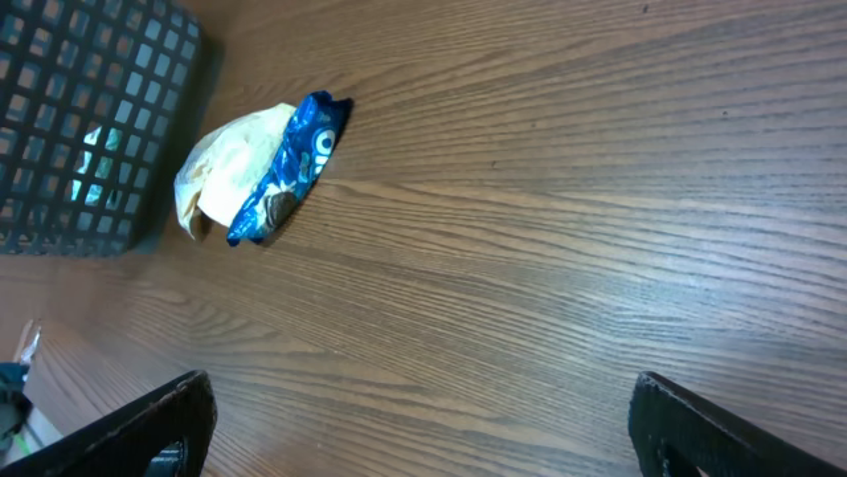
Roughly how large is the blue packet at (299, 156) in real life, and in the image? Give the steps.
Real size ~ 16.6 cm
Endpoints: (251, 240), (332, 99)
Size in the image = sqrt((332 - 251)**2 + (240 - 99)**2) = 163 px
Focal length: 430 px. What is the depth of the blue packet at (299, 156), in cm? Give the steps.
Distance = focal length * real size / size in the image = 430 * 16.6 / 163 = 43.8 cm
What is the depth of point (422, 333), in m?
0.351
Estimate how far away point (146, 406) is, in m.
0.074
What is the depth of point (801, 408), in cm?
22.0
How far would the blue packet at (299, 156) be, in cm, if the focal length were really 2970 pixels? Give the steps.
Distance = focal length * real size / size in the image = 2970 * 16.6 / 163 = 302.5 cm
